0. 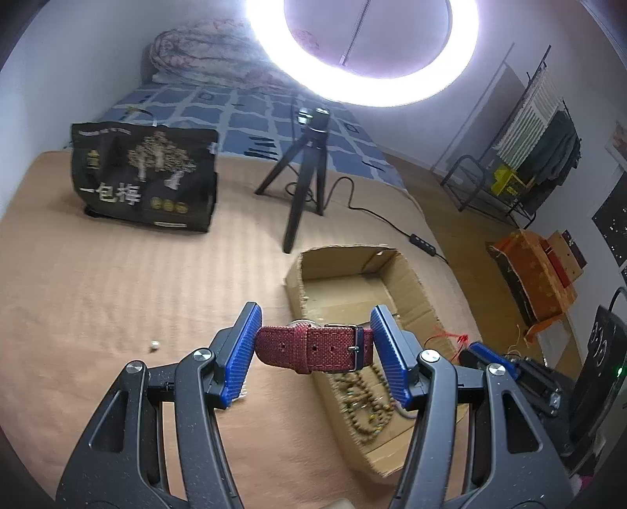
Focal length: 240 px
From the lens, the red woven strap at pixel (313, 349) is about nine centimetres away.
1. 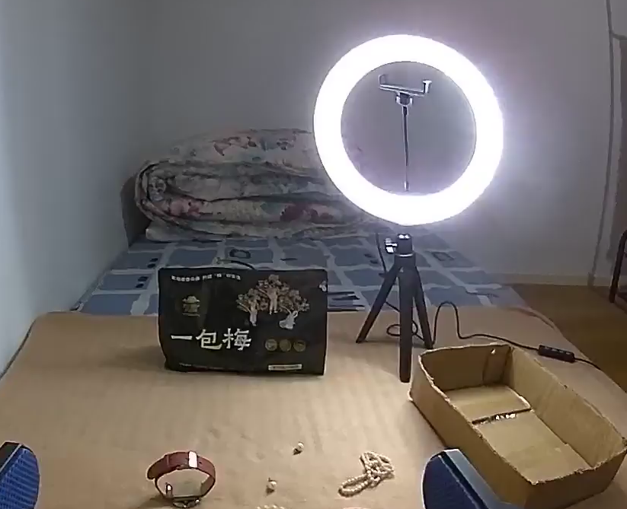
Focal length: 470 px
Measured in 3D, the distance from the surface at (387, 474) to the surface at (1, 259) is sixty-three centimetres.
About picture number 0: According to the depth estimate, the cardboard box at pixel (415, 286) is thirty-two centimetres from the camera.
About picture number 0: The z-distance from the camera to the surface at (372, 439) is twenty-one centimetres.
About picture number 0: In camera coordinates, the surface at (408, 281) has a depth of thirty-three centimetres.
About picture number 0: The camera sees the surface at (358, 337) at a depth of nine centimetres.
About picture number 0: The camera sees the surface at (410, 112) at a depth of one hundred forty-nine centimetres.
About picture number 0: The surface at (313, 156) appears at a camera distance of thirty centimetres.
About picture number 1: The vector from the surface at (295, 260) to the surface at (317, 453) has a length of seventy-six centimetres.
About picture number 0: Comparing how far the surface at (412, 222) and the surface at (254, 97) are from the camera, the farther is the surface at (254, 97).
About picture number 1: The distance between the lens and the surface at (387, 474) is forty-five centimetres.
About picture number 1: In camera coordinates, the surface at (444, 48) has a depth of fifty-eight centimetres.
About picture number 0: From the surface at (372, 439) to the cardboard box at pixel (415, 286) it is twenty-one centimetres.
